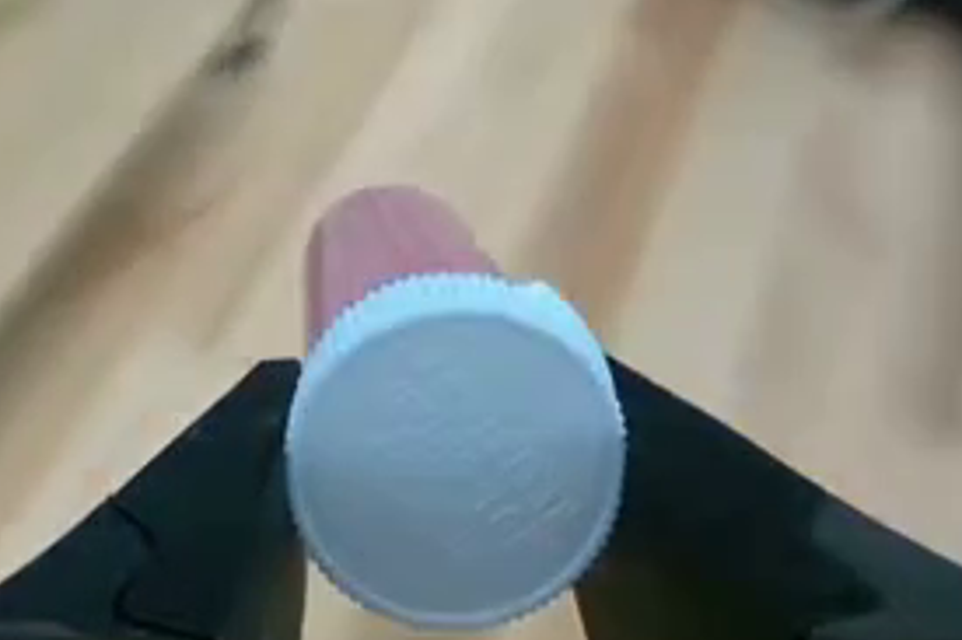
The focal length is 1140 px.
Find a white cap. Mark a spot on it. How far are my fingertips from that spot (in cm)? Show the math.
Where the fingertips would meet: at (424, 412), depth ≈ 11.0 cm
White cap: at (456, 452), depth ≈ 8.2 cm
Ahead = object depth − fingertip depth = 8.2 − 11.0 = -2.8 cm
Right of the fingertips ≈ 0.0 cm
Down from the fingertips ≈ -0.2 cm
Total distance = √(ahead² + right² + down²) = √((-2.8)² + 0.0² + (-0.2)²) = 2.8 cm
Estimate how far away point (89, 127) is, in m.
0.322
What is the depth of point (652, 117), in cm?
44.1
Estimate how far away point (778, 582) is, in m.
0.063
